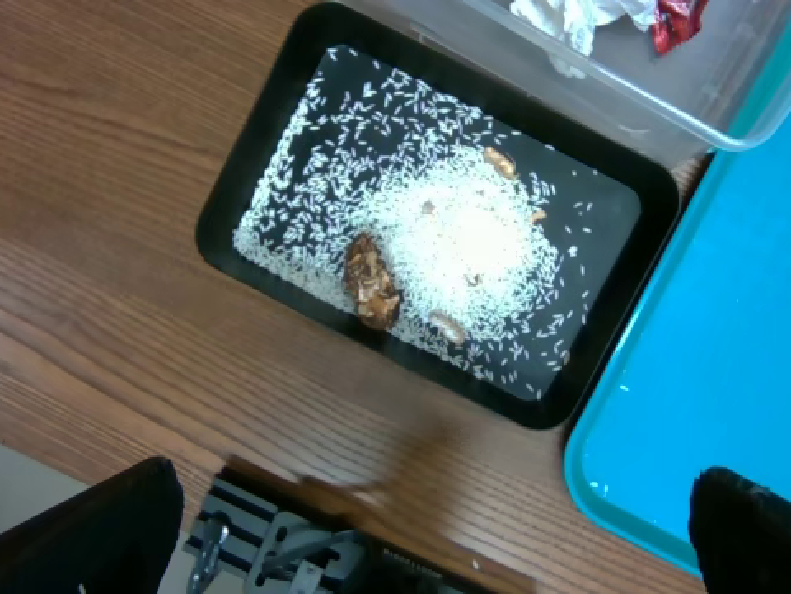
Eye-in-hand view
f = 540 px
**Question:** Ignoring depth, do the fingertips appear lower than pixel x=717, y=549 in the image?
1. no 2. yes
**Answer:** 1

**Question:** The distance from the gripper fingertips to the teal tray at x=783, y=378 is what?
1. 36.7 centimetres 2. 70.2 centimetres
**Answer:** 1

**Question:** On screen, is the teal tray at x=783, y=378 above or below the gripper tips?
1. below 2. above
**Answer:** 2

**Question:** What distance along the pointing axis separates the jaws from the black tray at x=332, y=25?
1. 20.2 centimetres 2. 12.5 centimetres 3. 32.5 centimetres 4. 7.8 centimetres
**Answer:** 3

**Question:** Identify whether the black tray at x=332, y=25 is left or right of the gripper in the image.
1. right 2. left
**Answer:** 2

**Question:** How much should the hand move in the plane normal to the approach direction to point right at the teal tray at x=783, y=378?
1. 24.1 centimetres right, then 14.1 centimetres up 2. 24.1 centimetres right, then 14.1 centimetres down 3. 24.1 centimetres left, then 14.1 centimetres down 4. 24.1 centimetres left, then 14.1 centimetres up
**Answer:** 2

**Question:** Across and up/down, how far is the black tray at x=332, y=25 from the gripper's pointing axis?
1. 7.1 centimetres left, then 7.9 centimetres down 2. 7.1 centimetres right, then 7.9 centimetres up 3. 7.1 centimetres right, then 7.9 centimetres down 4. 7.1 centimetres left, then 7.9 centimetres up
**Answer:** 4

